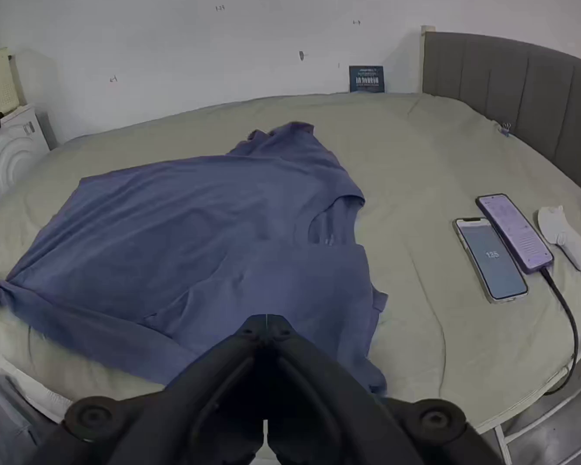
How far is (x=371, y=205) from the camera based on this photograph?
14.17 inches

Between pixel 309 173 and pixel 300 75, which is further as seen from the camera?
pixel 300 75

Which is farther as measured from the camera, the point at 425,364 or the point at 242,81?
the point at 242,81

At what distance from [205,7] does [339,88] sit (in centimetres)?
74.4

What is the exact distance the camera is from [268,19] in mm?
804

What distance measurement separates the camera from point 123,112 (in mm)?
1014

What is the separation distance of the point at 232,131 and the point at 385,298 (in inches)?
23.71

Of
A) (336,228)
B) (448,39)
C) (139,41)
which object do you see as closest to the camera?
(336,228)

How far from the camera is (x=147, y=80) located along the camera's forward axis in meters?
0.927

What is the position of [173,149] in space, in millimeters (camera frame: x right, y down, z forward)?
(-320, -223, 598)

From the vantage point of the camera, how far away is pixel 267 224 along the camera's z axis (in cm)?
33.3

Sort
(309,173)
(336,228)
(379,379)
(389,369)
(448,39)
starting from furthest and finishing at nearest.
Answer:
(448,39)
(309,173)
(336,228)
(389,369)
(379,379)

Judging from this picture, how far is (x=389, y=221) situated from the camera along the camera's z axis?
0.334m

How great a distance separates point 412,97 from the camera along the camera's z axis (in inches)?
33.19

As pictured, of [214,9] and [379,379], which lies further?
[214,9]

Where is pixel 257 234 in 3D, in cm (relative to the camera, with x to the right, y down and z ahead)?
(-4.3, 0.2, 32.1)

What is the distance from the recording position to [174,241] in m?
0.313

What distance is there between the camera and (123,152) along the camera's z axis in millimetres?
659

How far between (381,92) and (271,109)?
62.3 cm

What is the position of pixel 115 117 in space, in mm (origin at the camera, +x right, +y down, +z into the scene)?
(-957, -619, 1028)

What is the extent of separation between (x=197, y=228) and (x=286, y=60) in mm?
991

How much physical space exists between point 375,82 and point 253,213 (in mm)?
1071

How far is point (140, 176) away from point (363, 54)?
1.090 metres
